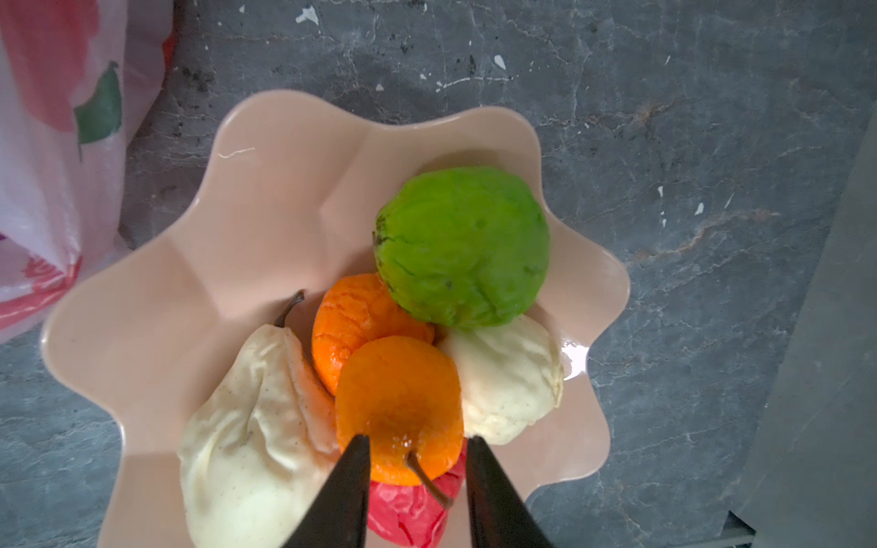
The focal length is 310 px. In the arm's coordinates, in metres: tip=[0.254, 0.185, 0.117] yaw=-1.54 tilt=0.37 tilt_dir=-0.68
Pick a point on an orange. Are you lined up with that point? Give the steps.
Orange: at (397, 398)
Where the gripper would land: (407, 425)
Offset right in the picture ≈ -0.003 m
Offset up in the picture ≈ 0.007 m
Picture right, in the arm's axes = (cos(yaw), sin(yaw)) = (cos(-1.54), sin(-1.54)) = (0.031, -1.000)
Picture up, in the arm's axes = (-sin(yaw), cos(yaw)) = (1.000, 0.031)
Move = offset right * picture right + offset up * picture up = -0.003 * (0.031, -1.000) + 0.007 * (1.000, 0.031) = (0.007, 0.003) m
Target = tip + move = (0.254, 0.185) + (0.007, 0.003) = (0.261, 0.188) m
Distance to move = sqrt(0.007^2 + 0.003^2) = 0.008 m
Lined up (within 0.02 m)? 0.008 < 0.02, so yes
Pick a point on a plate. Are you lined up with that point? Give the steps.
Plate: at (147, 329)
Where the gripper would land: (407, 425)
Offset right in the picture ≈ -0.094 m
Offset up in the picture ≈ 0.025 m
Picture right, in the arm's axes = (cos(yaw), sin(yaw)) = (cos(-1.54), sin(-1.54)) = (0.031, -1.000)
Picture up, in the arm's axes = (-sin(yaw), cos(yaw)) = (1.000, 0.031)
Move = offset right * picture right + offset up * picture up = -0.094 * (0.031, -1.000) + 0.025 * (1.000, 0.031) = (0.022, 0.095) m
Target = tip + move = (0.254, 0.185) + (0.022, 0.095) = (0.276, 0.280) m
Distance to move = sqrt(0.022^2 + 0.095^2) = 0.098 m
Lined up (within 0.02 m)? 0.098 >= 0.02, so no
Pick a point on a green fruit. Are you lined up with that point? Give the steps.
Green fruit: at (461, 231)
Where the gripper would land: (407, 425)
Offset right in the picture ≈ 0.021 m
Offset up in the picture ≈ 0.061 m
Picture right, in the arm's axes = (cos(yaw), sin(yaw)) = (cos(-1.54), sin(-1.54)) = (0.031, -1.000)
Picture up, in the arm's axes = (-sin(yaw), cos(yaw)) = (1.000, 0.031)
Move = offset right * picture right + offset up * picture up = 0.021 * (0.031, -1.000) + 0.061 * (1.000, 0.031) = (0.062, -0.019) m
Target = tip + move = (0.254, 0.185) + (0.062, -0.019) = (0.316, 0.166) m
Distance to move = sqrt(0.062^2 + (-0.019)^2) = 0.065 m
Lined up (within 0.02 m)? 0.065 >= 0.02, so no
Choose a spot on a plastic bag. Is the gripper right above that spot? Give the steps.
Plastic bag: at (83, 60)
Where the gripper would land: (407, 425)
Offset right in the picture ≈ -0.094 m
Offset up in the picture ≈ 0.112 m
Picture right, in the arm's axes = (cos(yaw), sin(yaw)) = (cos(-1.54), sin(-1.54)) = (0.031, -1.000)
Picture up, in the arm's axes = (-sin(yaw), cos(yaw)) = (1.000, 0.031)
Move = offset right * picture right + offset up * picture up = -0.094 * (0.031, -1.000) + 0.112 * (1.000, 0.031) = (0.109, 0.097) m
Target = tip + move = (0.254, 0.185) + (0.109, 0.097) = (0.363, 0.282) m
Distance to move = sqrt(0.109^2 + 0.097^2) = 0.146 m
Lined up (within 0.02 m)? 0.146 >= 0.02, so no
